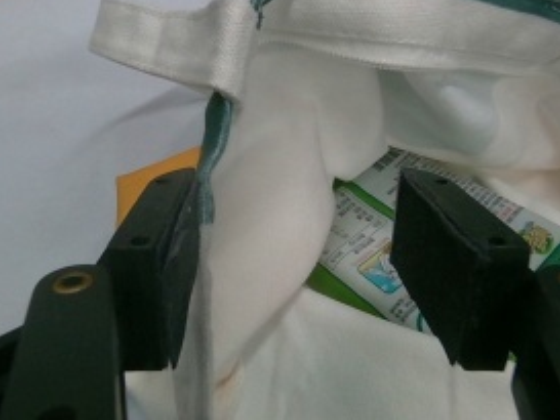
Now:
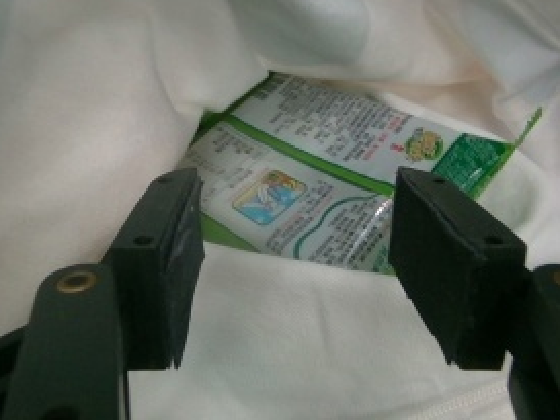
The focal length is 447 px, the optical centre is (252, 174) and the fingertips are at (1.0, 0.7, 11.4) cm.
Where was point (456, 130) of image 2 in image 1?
out of view
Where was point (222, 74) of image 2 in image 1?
[362, 153]
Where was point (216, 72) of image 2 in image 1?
[356, 151]
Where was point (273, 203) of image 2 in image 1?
[396, 273]
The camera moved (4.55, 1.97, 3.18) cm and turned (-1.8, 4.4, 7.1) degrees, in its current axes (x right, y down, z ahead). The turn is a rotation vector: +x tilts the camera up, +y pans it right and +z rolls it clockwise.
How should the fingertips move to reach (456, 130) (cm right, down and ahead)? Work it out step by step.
Same point in image 1: out of view, so can't triangulate
Depth ≈ 18.1 cm
Right of the camera = (x − centre x) × depth ÷ focal length = (456 − 252) × 18.1 ÷ 447 = 8.3 cm
Down from the camera = (y − centre y) × depth ÷ focal length = (130 − 174) × 18.1 ÷ 447 = -1.8 cm
From the fingertips = (right, down, depth) − fingertips = (8.3, -1.8, 18.1) − (1.0, 0.7, 11.4) = (7.3, -2.5, 6.7) cm
If I closed now, would that point be between the fingertips? no
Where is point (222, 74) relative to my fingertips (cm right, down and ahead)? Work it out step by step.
Same point in image 1: (362, 153)
Lens distortion: small
With the camera's turn undone = (362, 153) rotated by (1.8, -4.4, -7.1) degrees = (322, 128)
Disparity in x = 322 − 222 = 100 px
Pixels from centre = 322 − 252 = 70 px
Depth = (focal length × move right − pixels from centre × move ahead) ÷ disparity = (447 × 4.55 − 70 × 3.18) ÷ 100 = (2033.85 − 222.6) ÷ 100 = 1811.25 ÷ 100 = 18.1 cm
Right of the camera = (x − centre x) × depth ÷ focal length = (222 − 252) × 18.1 ÷ 447 = -1.2 cm
Down from the camera = (y − centre y) × depth ÷ focal length = (74 − 174) × 18.1 ÷ 447 = -4.0 cm
From the fingertips = (right, down, depth) − fingertips = (-1.2, -4.0, 18.1) − (1.0, 0.7, 11.4) = (-2.2, -4.7, 6.7) cm
If I closed now, would that point be between the fingertips? no
